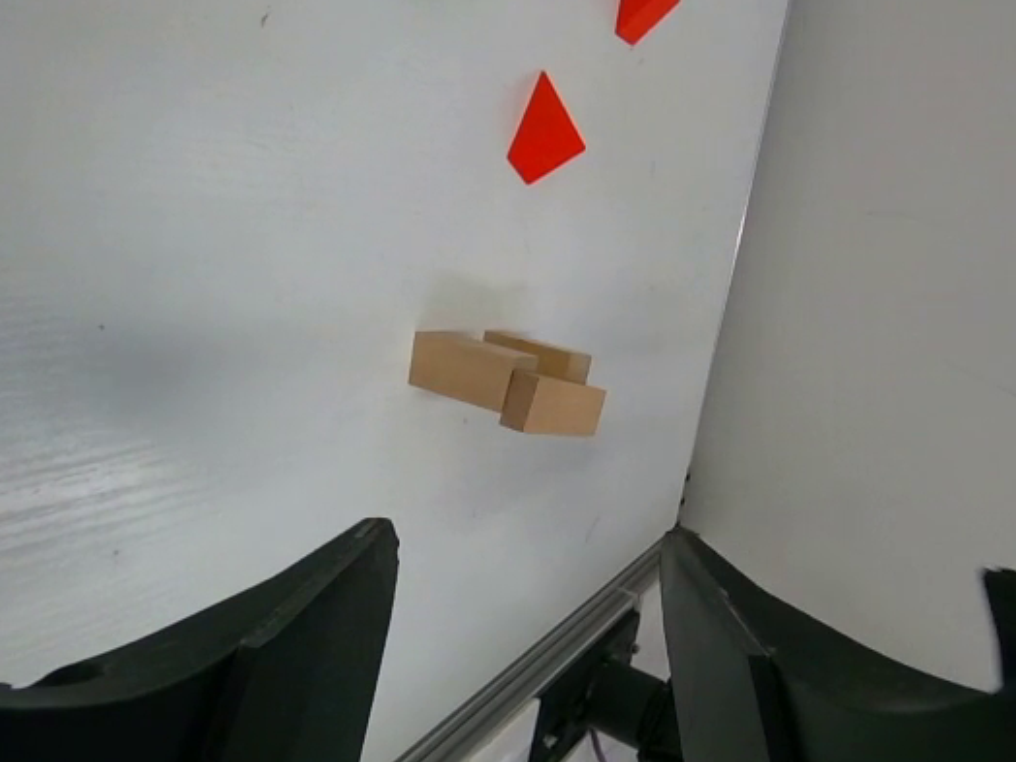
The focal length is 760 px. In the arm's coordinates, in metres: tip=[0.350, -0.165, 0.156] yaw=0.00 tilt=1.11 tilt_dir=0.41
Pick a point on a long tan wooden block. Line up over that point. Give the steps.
Long tan wooden block: at (557, 361)
Going straight down, the gripper lands at: (80, 388)
Offset right in the image ≈ 0.195 m
Offset up in the image ≈ -0.054 m (as if seen from straight overhead; perspective puts the point's pixel above the landing spot)
Image right, in the arm's axes = (cos(yaw), sin(yaw)) = (cos(0.00), sin(0.00)) = (1.000, 0.000)
Image up, in the arm's axes = (-sin(yaw), cos(yaw)) = (0.000, 1.000)
Move = offset right × image right + offset up × image up = 0.195 × (1.000, 0.000) + (-0.054) × (0.000, 1.000) = (0.195, -0.054) m
Target = tip + move = (0.350, -0.165) + (0.195, -0.054) = (0.545, -0.219) m
Distance to move = √(0.195² + (-0.054)²) = 0.202 m
Lined up before the move (within 0.02 m)? 0.202 ≥ 0.02, so no
